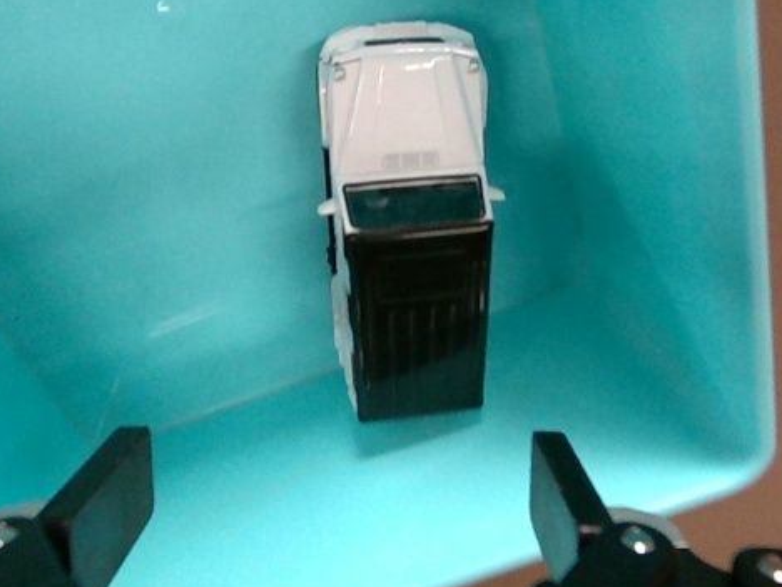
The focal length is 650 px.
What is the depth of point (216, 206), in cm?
22.9
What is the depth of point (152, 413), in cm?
26.4
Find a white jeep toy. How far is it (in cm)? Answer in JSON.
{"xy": [403, 86], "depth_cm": 18.9}
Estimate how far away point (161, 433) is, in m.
0.267
